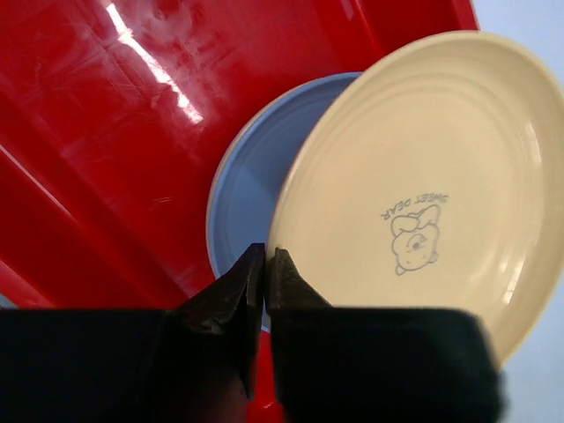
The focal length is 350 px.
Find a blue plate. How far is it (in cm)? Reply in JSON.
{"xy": [251, 185], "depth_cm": 23.4}
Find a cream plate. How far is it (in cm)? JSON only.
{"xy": [423, 176], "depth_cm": 17.0}
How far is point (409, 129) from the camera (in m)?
0.16
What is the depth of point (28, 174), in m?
0.21
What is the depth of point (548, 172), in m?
0.19
